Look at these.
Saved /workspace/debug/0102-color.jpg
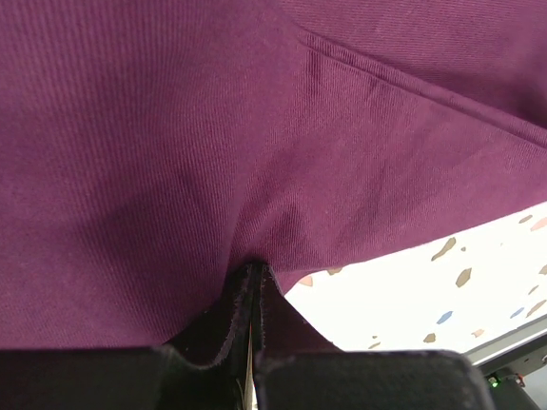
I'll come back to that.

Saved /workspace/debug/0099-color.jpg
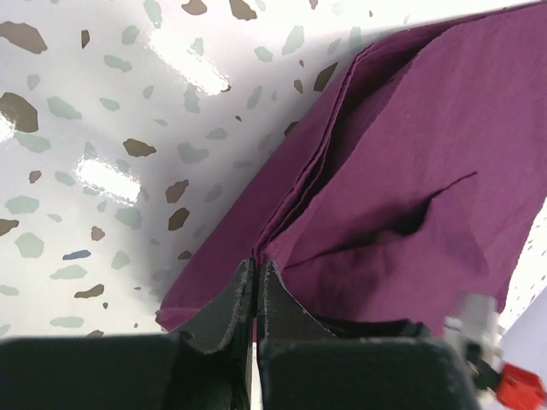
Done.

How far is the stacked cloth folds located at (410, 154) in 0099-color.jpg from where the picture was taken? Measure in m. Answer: 0.336
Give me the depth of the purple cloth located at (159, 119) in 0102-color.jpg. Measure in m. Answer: 0.099
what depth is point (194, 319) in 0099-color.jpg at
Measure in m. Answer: 0.083
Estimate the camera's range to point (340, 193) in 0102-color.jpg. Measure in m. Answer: 0.151
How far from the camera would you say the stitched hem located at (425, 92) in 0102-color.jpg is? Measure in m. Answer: 0.138
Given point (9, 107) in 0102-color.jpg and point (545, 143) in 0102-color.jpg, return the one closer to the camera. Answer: point (9, 107) in 0102-color.jpg
